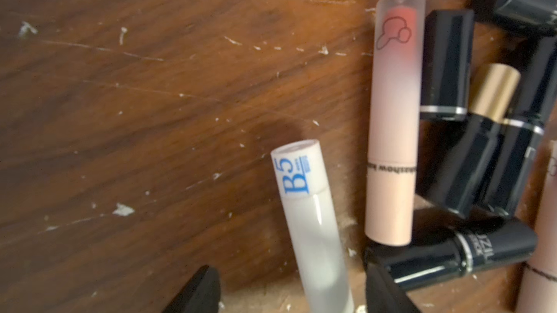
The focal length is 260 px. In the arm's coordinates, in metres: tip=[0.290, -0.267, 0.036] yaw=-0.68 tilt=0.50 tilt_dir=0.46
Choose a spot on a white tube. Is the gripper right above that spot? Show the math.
White tube: pixel (313, 247)
Going straight down, the gripper lands at: (281, 251)
Offset right in the picture ≈ 0.009 m
Offset up in the picture ≈ 0.008 m
Picture right, in the arm's axes = (cos(yaw), sin(yaw)) = (cos(-0.68), sin(-0.68)) = (0.778, -0.629)
Picture up, in the arm's axes = (-sin(yaw), cos(yaw)) = (0.629, 0.778)
Move = offset right × picture right + offset up × picture up = 0.009 × (0.778, -0.629) + 0.008 × (0.629, 0.778) = (0.012, 0.001) m
Goal = tip + move = (0.290, -0.267) + (0.012, 0.001) = (0.302, -0.266) m
Distance to move = √(0.012² + 0.001²) = 0.012 m
Lined up (within 0.02 m)? 0.012 < 0.02, so yes
